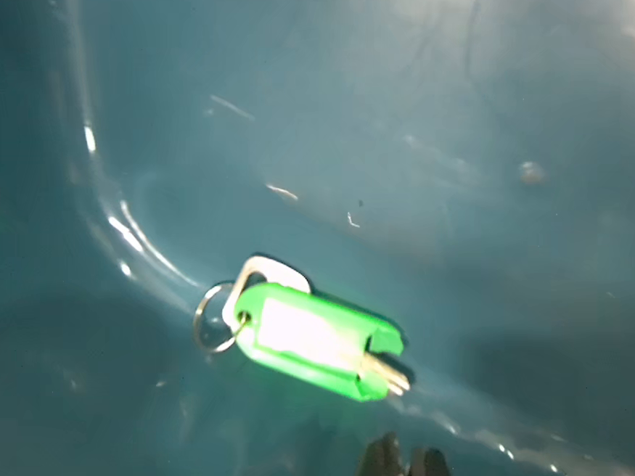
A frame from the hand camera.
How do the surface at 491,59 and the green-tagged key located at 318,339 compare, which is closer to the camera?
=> The surface at 491,59
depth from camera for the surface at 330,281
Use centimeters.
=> 12.5 cm
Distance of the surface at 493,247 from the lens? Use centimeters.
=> 10.6 cm
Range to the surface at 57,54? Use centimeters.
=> 11.0 cm
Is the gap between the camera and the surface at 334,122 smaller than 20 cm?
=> Yes
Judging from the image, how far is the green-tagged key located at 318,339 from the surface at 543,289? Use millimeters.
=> 55 mm
